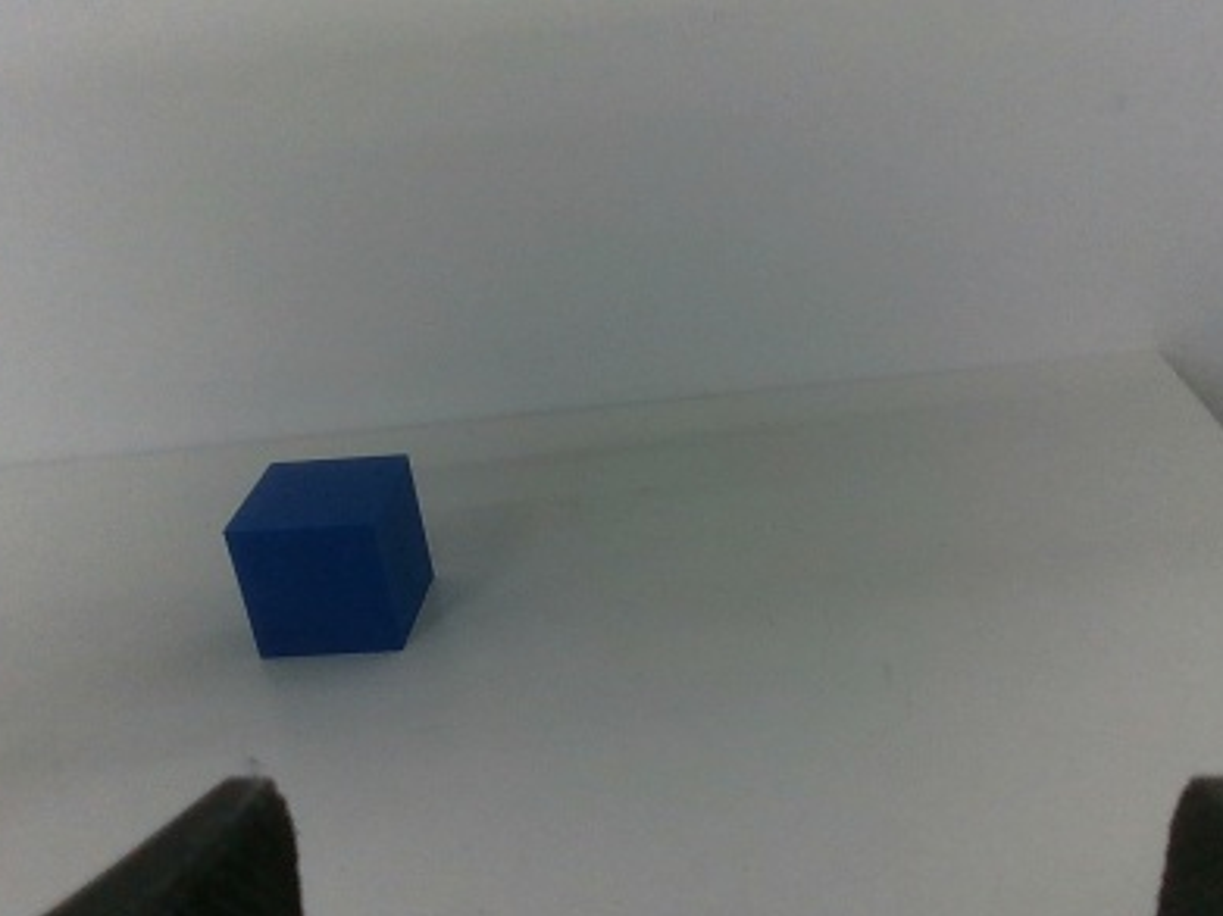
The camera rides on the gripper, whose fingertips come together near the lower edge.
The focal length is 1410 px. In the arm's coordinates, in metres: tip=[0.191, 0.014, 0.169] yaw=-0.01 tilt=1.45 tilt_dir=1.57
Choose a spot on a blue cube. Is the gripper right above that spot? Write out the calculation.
Blue cube: at (323, 536)
Spot straight below the gripper: below the image
Error right in the image ≈ -0.127 m
Error up in the image ≈ 0.316 m
Image right, in the arm's axes = (cos(yaw), sin(yaw)) = (cos(-0.01), sin(-0.01)) = (1.000, -0.010)
Image up, in the arm's axes = (-sin(yaw), cos(yaw)) = (0.010, 1.000)
Move = error right × image right + error up × image up = -0.127 × (1.000, -0.010) + 0.316 × (0.010, 1.000) = (-0.124, 0.317) m
Goal = tip + move = (0.191, 0.014) + (-0.124, 0.317) = (0.067, 0.331) m
Length of the move = √((-0.124)² + 0.317²) = 0.340 m
Lined up (within 0.02 m)? 0.340 ≥ 0.02, so no
